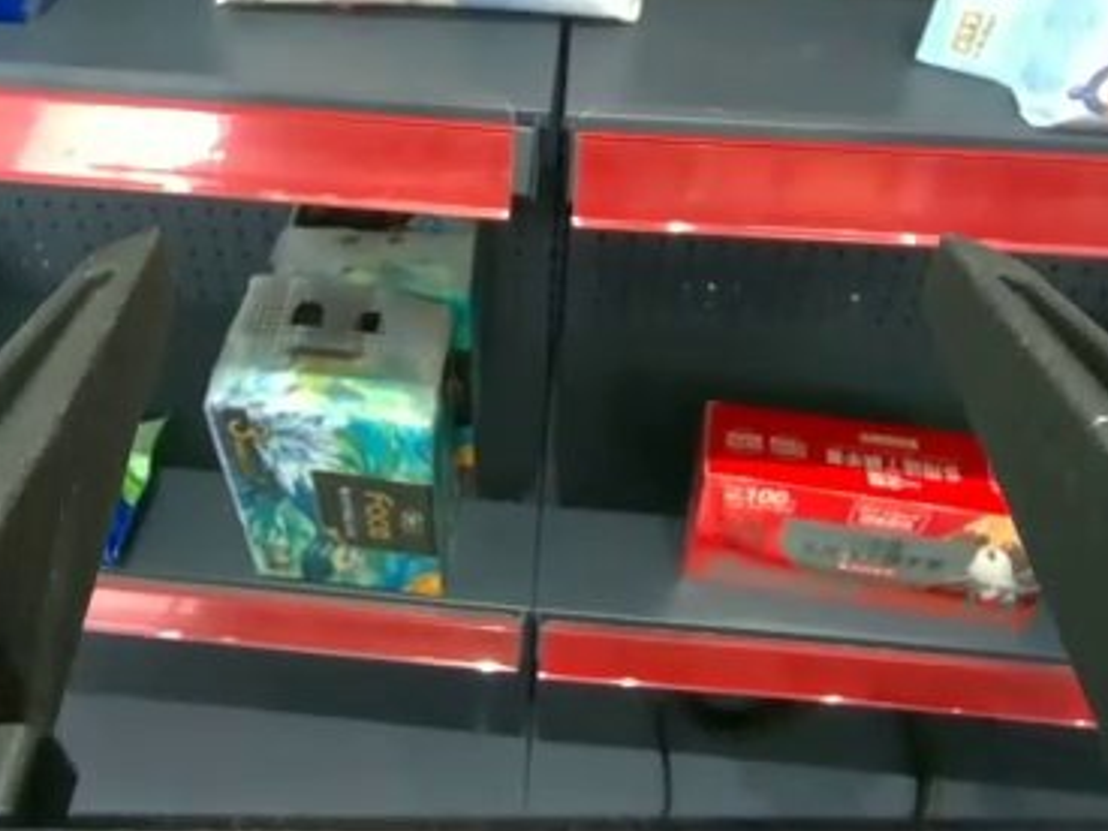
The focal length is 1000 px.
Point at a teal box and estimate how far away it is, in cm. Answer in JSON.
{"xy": [323, 392], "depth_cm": 56.5}
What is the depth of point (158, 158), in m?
0.416
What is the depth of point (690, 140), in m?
0.402
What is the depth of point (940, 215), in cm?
40.5
